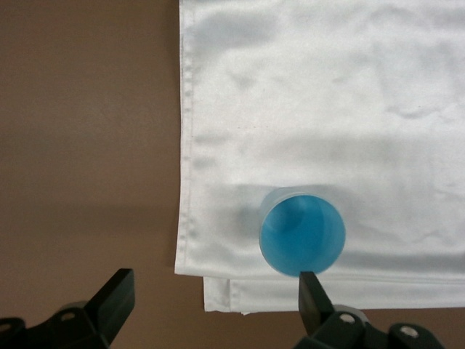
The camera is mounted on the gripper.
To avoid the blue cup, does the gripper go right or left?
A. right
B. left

B

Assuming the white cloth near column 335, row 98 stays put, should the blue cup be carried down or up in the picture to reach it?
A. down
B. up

B

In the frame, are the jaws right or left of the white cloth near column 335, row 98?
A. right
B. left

B

